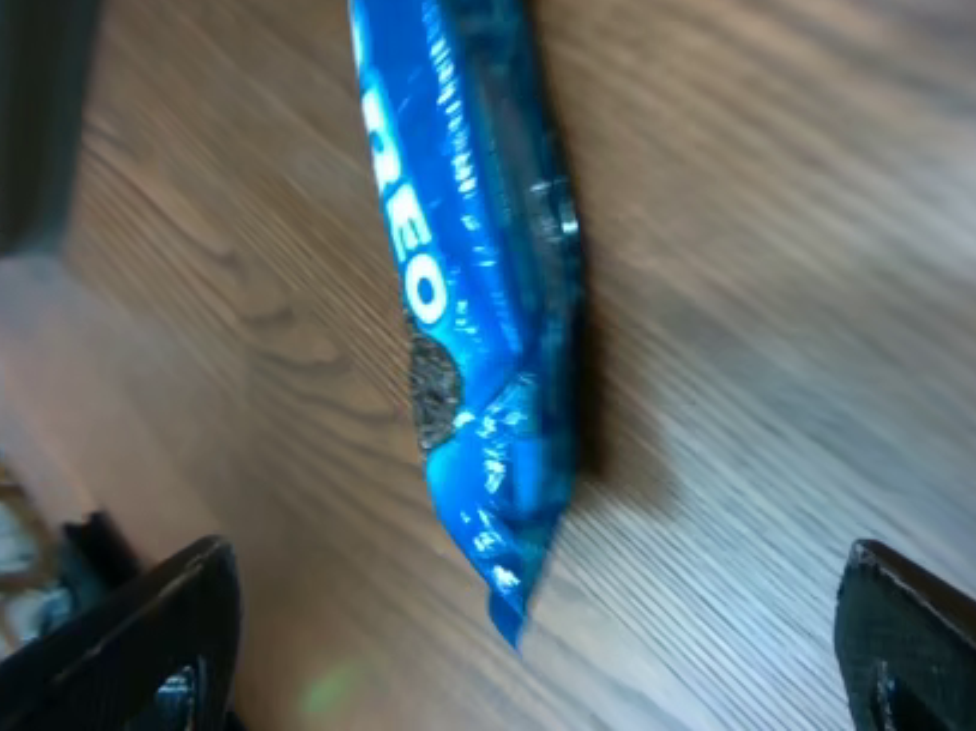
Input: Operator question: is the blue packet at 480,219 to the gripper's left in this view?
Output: Yep.
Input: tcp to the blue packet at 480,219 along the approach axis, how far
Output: 0.096 meters.
